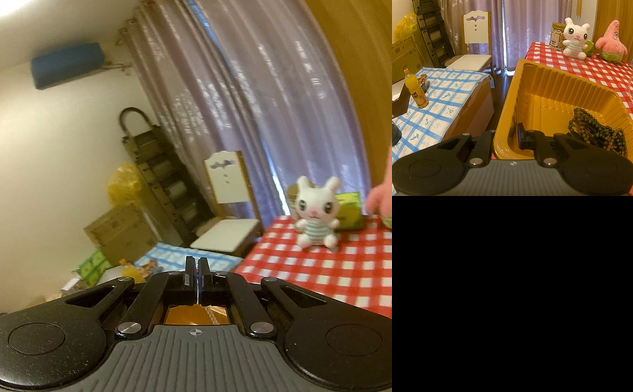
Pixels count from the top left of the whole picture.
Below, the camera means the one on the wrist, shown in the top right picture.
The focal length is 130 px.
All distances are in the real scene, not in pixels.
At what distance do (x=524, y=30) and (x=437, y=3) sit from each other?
1508 mm

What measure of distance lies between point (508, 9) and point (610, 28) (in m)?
1.213

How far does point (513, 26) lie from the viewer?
4.553 feet

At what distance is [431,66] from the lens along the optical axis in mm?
1517

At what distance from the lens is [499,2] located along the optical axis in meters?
1.181

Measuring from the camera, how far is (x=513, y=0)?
3.850 ft

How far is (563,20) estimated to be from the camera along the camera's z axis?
3.976ft

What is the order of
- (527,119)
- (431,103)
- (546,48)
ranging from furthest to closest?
1. (431,103)
2. (546,48)
3. (527,119)

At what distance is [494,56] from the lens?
1653mm

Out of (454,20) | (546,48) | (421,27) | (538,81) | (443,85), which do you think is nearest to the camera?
(538,81)

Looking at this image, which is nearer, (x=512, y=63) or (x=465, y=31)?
(x=465, y=31)

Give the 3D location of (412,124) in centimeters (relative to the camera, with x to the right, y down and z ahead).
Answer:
(-59.1, 16.2, 56.6)

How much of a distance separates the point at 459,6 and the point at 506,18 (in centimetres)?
74.8

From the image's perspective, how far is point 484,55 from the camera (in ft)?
4.521

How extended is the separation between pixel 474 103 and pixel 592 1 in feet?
3.360

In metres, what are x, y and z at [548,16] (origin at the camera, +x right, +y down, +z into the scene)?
(0.418, -0.952, 1.224)

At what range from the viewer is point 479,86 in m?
0.864

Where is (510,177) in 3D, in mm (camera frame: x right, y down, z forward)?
(-1, 37, 50)

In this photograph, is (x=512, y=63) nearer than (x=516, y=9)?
No

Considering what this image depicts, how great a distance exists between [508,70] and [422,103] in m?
1.338

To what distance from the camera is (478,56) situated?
136.6 cm

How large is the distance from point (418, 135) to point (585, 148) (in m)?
0.729

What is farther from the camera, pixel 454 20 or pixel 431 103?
pixel 454 20
